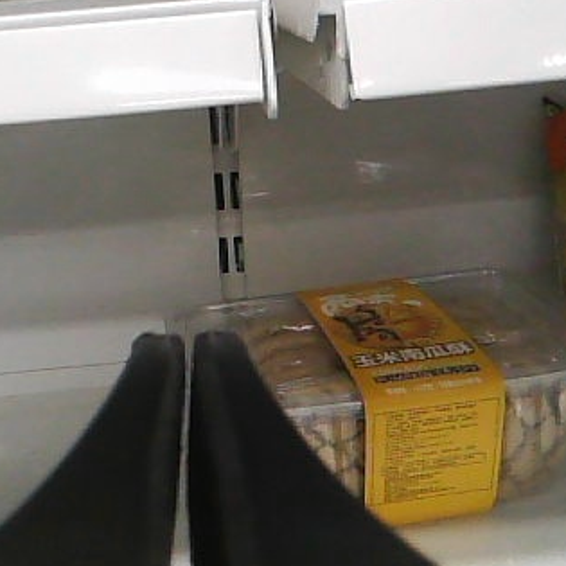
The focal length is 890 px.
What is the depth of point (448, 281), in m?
0.605
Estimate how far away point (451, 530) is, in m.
0.479
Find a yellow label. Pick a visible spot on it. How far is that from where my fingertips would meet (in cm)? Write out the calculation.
Where the fingertips would meet: at (195, 400), depth ≈ 12.0 cm
Yellow label: at (432, 389), depth ≈ 45.7 cm
Ahead = object depth - fingertip depth = 45.7 - 12.0 = 33.7 cm
Right of the fingertips ≈ 12.1 cm
Down from the fingertips ≈ 7.7 cm
Total distance = √(ahead² + right² + down²) = √(33.7² + 12.1² + 7.7²) = 36.6 cm
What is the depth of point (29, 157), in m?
0.640
